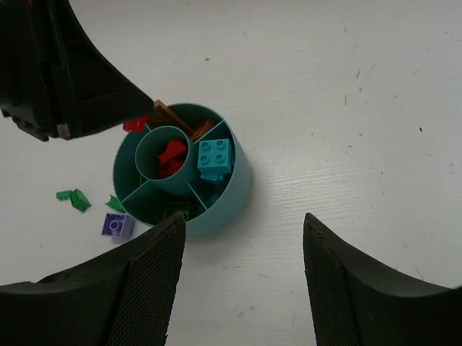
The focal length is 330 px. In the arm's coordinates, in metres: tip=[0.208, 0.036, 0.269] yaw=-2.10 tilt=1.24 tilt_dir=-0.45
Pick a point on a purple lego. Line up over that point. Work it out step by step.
Purple lego: pixel (118, 227)
Where the gripper would land: (300, 270)
Gap right in the picture ≈ -0.239 m
Gap up in the picture ≈ 0.057 m
Picture right, in the arm's axes = (cos(yaw), sin(yaw)) = (cos(-2.10), sin(-2.10)) = (-0.505, -0.863)
Picture up, in the arm's axes = (-sin(yaw), cos(yaw)) = (0.863, -0.505)
Move = gap right × picture right + gap up × picture up = -0.239 × (-0.505, -0.863) + 0.057 × (0.863, -0.505) = (0.170, 0.177) m
Target = tip + move = (0.208, 0.036) + (0.170, 0.177) = (0.378, 0.213) m
Distance to move = √(0.170² + 0.177²) = 0.245 m
Lined up before moving (within 0.02 m)? 0.245 ≥ 0.02, so no
